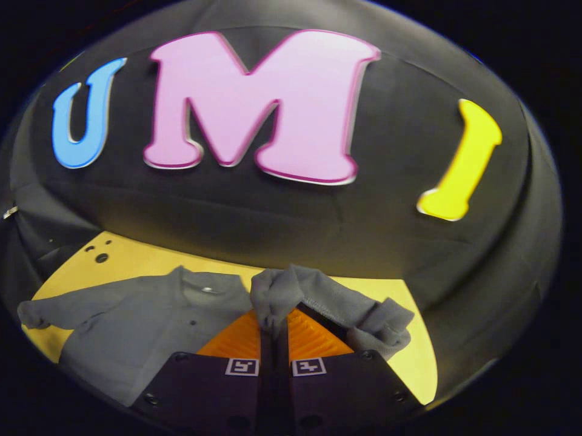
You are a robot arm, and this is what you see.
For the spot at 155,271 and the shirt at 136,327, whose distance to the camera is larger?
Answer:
Looks like the spot at 155,271.
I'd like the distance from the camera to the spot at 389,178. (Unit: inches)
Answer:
The depth is 11.8 inches.
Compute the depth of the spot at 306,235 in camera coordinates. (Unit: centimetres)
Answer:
Depth: 41.0 centimetres.
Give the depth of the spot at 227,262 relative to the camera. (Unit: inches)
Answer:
That's 20.5 inches.
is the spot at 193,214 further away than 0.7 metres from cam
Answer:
No
